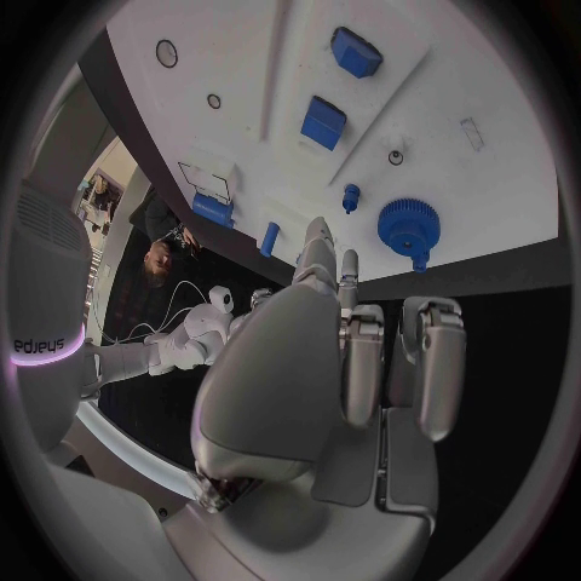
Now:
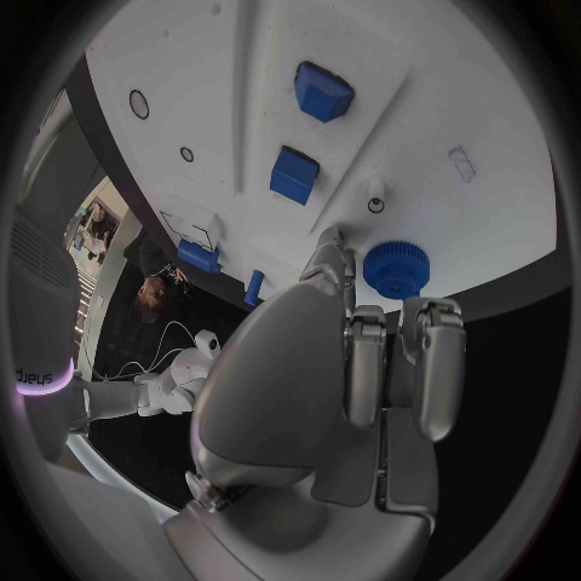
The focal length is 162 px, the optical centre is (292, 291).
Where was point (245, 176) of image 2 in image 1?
[271, 124]
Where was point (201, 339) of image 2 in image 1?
[215, 294]
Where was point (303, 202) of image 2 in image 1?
[331, 148]
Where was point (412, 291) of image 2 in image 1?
[422, 249]
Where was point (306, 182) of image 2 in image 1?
[336, 128]
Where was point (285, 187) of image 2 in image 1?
[315, 131]
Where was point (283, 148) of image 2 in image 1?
[314, 98]
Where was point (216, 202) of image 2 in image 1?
[237, 151]
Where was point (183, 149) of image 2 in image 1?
[210, 96]
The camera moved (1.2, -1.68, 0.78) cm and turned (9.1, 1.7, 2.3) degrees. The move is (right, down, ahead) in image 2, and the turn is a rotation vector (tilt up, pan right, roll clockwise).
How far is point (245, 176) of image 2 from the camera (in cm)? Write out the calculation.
Match in image 1: (271, 124)
Lens distortion: too large to triangulate
Depth: about 10.7 cm
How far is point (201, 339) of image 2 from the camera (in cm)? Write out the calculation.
Match in image 1: (215, 294)
Lens distortion: too large to triangulate
Depth: about 29.1 cm
